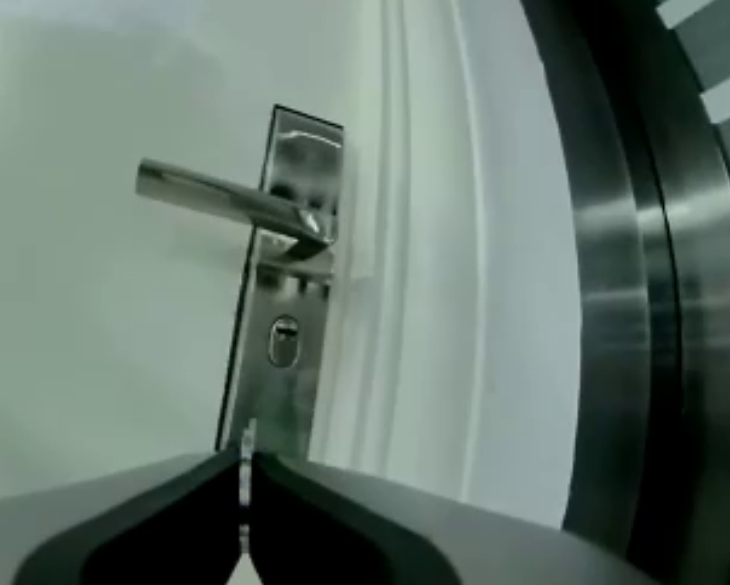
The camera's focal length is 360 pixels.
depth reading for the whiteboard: not in the image
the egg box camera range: not visible
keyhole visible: yes
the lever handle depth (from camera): 19.2 centimeters
